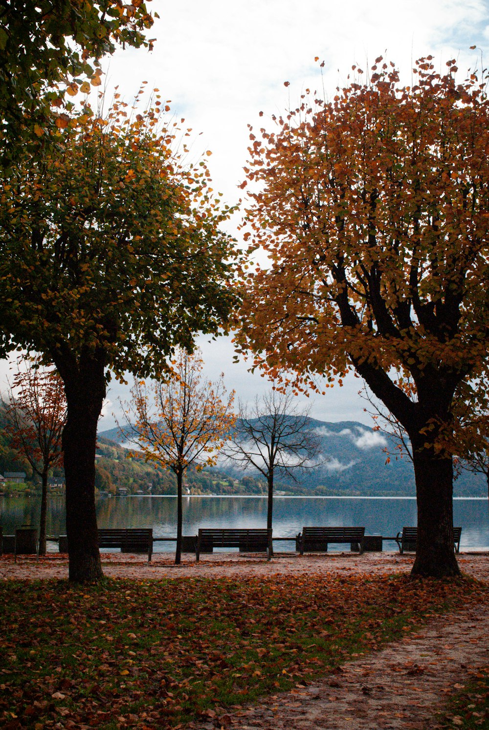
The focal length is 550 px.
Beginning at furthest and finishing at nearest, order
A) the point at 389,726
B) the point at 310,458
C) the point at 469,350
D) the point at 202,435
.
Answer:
the point at 310,458 → the point at 202,435 → the point at 469,350 → the point at 389,726

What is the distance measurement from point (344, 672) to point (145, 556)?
57.4 ft

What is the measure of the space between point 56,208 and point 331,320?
276 inches

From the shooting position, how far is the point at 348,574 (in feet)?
49.8

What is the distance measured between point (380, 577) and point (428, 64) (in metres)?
12.4

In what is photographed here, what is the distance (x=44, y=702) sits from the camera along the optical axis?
512cm

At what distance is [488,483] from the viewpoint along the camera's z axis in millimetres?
23859

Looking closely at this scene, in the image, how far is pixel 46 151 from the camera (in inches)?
309

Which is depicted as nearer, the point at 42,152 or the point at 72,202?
the point at 42,152

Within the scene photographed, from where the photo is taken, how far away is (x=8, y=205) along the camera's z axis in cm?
1159

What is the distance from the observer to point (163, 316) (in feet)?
45.2

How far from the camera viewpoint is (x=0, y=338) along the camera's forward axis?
42.9 ft

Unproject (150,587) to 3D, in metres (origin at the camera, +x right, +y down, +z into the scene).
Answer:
(-2.01, 4.78, 11.77)

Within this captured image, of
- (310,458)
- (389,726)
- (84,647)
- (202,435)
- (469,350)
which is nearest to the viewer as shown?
(389,726)

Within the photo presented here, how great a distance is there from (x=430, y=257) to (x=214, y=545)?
13.8 meters

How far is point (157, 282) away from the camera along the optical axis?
12492 mm

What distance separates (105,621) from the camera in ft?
27.5

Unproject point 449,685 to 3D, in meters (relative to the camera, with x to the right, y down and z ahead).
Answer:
(2.17, 3.40, 5.80)

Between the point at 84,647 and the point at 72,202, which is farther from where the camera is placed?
the point at 72,202

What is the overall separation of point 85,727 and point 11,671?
5.23ft

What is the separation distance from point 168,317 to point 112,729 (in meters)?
10.2

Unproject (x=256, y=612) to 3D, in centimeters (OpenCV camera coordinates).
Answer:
(20, 421, 930)

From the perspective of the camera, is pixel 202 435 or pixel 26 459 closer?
pixel 202 435
